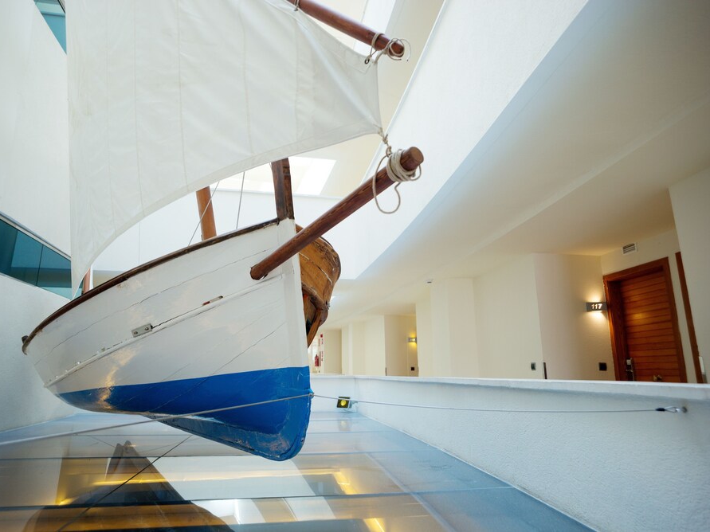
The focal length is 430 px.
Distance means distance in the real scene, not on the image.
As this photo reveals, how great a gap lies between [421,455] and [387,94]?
689cm

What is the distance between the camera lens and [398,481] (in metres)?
2.36

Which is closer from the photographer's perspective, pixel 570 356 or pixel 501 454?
pixel 501 454

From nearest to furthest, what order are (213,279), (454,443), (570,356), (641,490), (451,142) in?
(641,490) → (213,279) → (454,443) → (451,142) → (570,356)

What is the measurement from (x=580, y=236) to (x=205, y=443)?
4622mm

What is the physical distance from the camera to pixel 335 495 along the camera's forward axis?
2.07m

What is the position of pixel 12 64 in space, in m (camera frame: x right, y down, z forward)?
(-3.29, -1.93, 4.02)

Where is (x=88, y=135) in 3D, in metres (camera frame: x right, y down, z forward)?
(-1.79, -0.87, 2.82)

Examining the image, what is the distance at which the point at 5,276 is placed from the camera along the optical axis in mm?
4045

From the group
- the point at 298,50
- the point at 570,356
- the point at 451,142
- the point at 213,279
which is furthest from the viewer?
the point at 570,356

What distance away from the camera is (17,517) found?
167 centimetres

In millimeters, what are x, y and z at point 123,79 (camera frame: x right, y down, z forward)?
(-1319, -1062, 2402)

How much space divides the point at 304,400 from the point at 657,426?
1.47 meters

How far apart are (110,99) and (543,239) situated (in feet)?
15.3

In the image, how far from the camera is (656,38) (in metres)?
2.21

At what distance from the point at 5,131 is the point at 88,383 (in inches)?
111

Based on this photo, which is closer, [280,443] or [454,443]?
[280,443]

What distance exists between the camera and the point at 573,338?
18.1 ft

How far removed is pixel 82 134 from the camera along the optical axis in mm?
2947

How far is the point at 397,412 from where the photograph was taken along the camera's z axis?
14.9 feet

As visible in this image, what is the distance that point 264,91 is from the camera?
1851mm

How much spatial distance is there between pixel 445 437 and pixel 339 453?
802mm

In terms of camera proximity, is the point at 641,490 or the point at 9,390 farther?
the point at 9,390
